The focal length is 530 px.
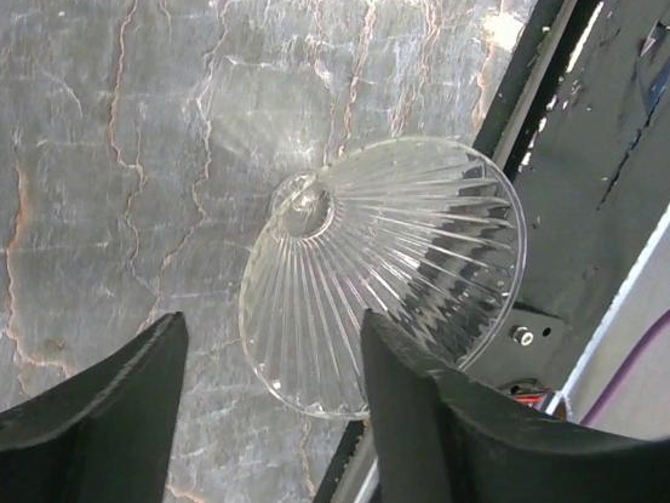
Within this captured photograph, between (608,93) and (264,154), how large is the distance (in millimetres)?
179

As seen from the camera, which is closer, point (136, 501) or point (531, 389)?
point (136, 501)

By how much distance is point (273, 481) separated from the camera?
0.287 m

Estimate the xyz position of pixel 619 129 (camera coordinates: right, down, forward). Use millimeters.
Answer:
(145, -63, 285)

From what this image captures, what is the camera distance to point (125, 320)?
21.3 centimetres

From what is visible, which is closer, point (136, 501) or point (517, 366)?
point (136, 501)

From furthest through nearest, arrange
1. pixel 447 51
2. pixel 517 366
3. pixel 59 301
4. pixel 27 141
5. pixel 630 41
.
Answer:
pixel 517 366 → pixel 630 41 → pixel 447 51 → pixel 59 301 → pixel 27 141

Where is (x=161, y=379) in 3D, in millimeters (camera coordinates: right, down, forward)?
(-39, 28, 112)

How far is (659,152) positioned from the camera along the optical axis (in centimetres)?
30.2

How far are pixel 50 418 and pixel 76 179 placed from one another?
0.439 feet

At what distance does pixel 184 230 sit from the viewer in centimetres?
20.9

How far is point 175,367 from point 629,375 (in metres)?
0.354

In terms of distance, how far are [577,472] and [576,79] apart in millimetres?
257

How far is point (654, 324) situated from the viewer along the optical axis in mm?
365

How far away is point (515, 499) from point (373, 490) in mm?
292

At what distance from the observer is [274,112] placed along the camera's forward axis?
206 millimetres

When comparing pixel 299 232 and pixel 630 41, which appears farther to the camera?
pixel 630 41

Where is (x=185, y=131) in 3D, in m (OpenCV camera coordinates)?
(-0.057, -0.046, 0.194)

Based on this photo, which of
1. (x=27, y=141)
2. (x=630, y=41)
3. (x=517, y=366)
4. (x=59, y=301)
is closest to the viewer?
(x=27, y=141)

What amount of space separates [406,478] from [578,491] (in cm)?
5.6

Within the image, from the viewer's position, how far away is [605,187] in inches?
11.66

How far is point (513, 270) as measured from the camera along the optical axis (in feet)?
0.964

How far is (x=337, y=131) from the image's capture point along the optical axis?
0.726 feet
